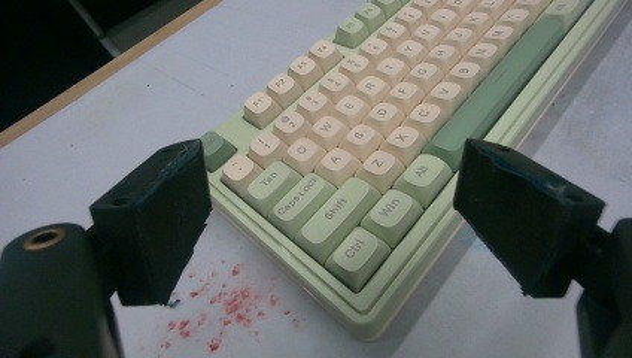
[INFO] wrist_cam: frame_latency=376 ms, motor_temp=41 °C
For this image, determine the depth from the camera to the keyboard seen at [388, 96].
17.7cm

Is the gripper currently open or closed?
It is open.

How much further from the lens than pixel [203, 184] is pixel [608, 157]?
5.5cm

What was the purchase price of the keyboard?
The purchase price of the keyboard cannot be determined from the photo.

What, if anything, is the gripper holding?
The gripper does not appear to be holding anything.

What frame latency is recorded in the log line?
376 ms

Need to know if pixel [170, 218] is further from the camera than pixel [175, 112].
no

